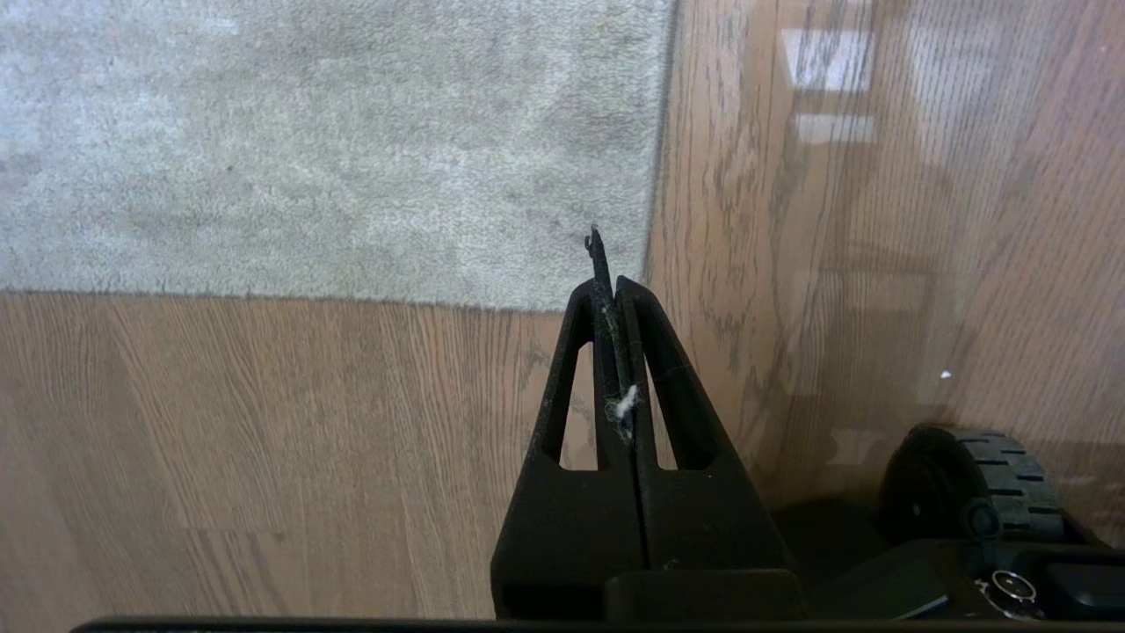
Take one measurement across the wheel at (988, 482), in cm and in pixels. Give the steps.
Real span: about 13.2 cm
Edges: (882, 484), (1046, 482)
Apparent span = sqrt((1046 - 882)^2 + (484 - 482)^2) = 164 px
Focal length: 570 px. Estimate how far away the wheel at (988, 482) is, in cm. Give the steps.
Depth = focal length * real span / apparent span = 570 * 13.2 / 164 = 45.9 cm
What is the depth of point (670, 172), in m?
0.45
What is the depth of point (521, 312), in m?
0.48
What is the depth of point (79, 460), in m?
0.62
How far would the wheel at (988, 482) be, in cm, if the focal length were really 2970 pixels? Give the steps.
Depth = focal length * real span / apparent span = 2970 * 13.2 / 164 = 239.0 cm
